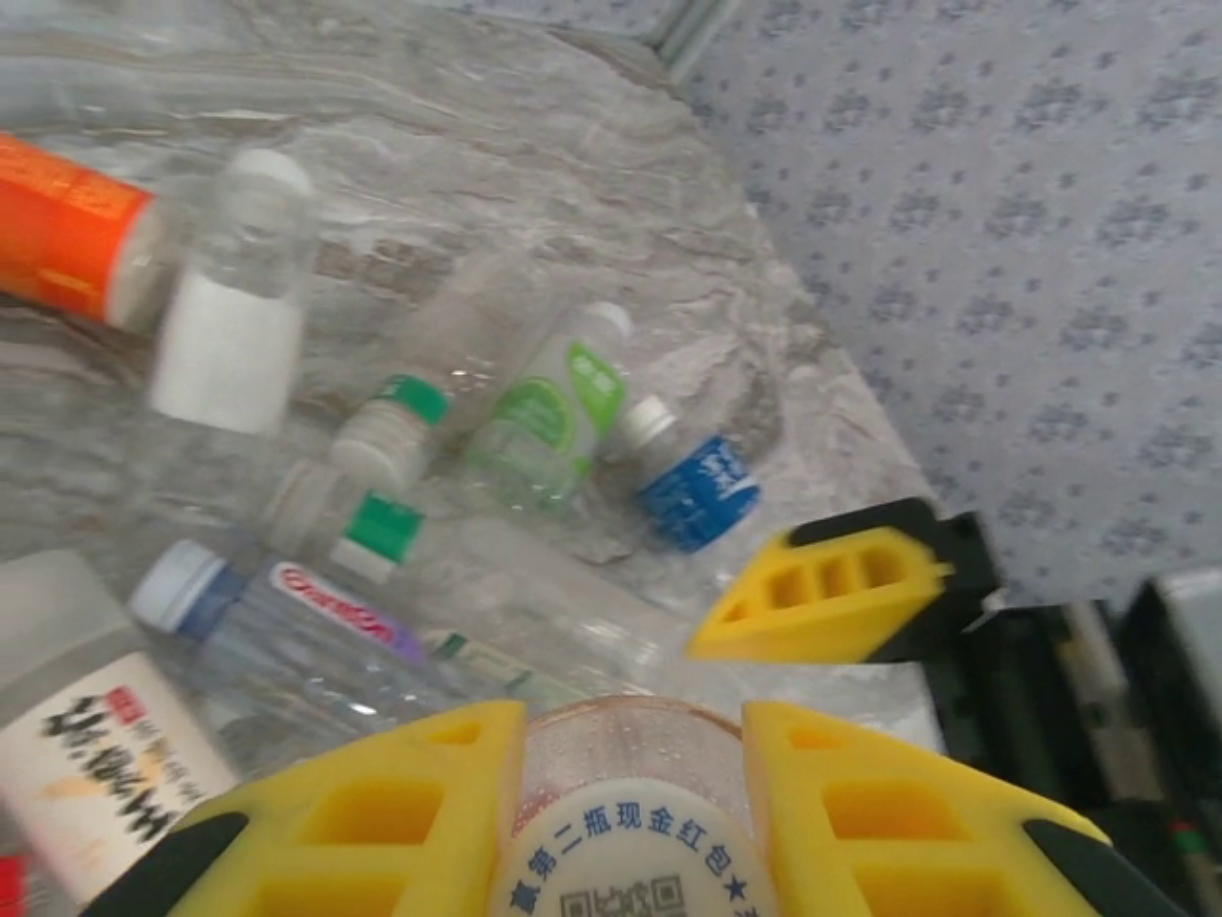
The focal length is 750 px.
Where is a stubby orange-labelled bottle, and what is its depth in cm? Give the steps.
Pixel: (83, 234)
Endpoints: (53, 306), (93, 170)
Size in the image = sqrt((93 - 53)^2 + (306 - 170)^2) = 142 px
Physical size ≈ 5.6 cm
Depth = focal length * physical size / size in the image = 750 * 5.6 / 142 = 29.6 cm
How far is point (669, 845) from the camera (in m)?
0.070
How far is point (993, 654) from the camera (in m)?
0.196
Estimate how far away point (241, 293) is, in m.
0.318
